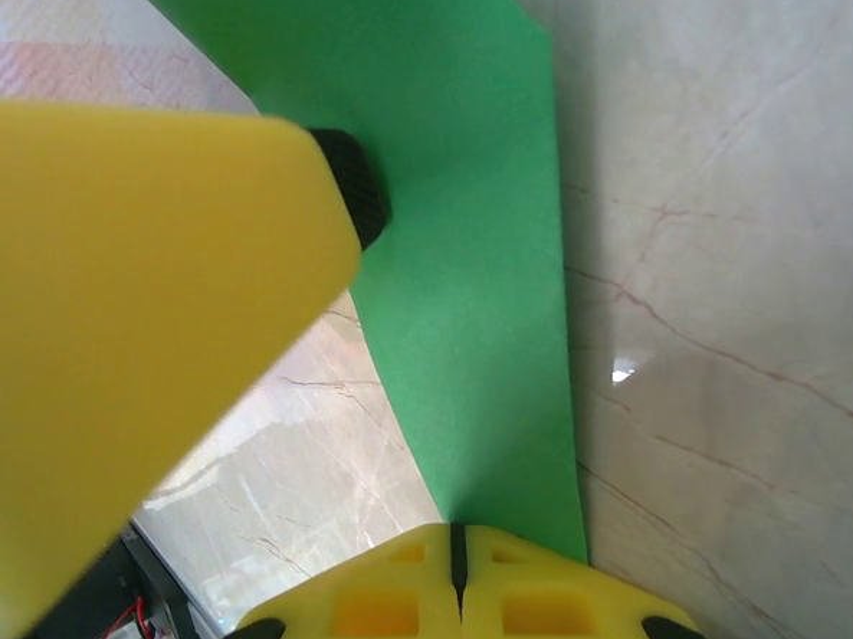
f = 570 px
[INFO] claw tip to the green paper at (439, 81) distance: 7.1 cm
